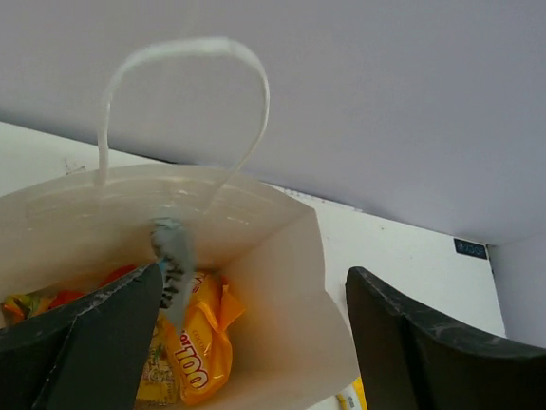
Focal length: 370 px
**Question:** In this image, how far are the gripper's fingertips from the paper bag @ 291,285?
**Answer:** 130 mm.

